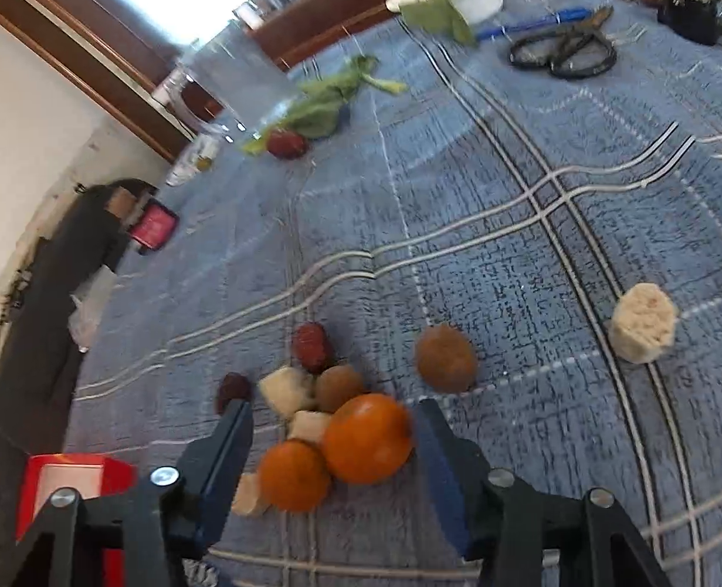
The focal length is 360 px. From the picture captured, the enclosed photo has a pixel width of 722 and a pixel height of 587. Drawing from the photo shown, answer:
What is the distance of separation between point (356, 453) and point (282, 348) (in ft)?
0.307

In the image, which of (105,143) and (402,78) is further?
(105,143)

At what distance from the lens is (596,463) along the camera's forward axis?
3.66 inches

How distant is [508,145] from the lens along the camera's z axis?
184mm

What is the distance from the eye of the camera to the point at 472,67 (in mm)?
248

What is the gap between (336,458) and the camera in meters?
0.121

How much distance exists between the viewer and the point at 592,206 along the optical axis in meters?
0.140

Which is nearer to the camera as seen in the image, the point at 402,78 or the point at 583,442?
the point at 583,442

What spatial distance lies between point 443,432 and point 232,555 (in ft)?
0.448

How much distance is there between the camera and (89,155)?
1.143 meters

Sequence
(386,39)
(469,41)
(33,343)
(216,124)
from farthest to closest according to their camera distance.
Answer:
(33,343) > (216,124) > (386,39) > (469,41)

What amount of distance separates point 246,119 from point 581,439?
16.41 inches

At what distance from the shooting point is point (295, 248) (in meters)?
0.236

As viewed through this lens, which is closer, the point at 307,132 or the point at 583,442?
the point at 583,442

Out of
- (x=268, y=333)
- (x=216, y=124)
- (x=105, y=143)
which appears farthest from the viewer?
(x=105, y=143)

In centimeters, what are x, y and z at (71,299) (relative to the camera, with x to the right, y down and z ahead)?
(-92.4, 0.2, 88.5)

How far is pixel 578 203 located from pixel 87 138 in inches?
68.47

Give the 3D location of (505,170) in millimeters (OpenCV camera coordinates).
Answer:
(79, -67, 177)

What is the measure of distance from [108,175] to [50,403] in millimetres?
986

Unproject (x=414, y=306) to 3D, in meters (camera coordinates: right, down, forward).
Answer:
(0.025, 0.006, 0.165)

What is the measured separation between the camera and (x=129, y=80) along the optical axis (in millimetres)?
1029

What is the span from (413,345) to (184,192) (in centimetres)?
43.8

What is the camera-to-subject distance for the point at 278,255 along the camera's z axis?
24.3 cm
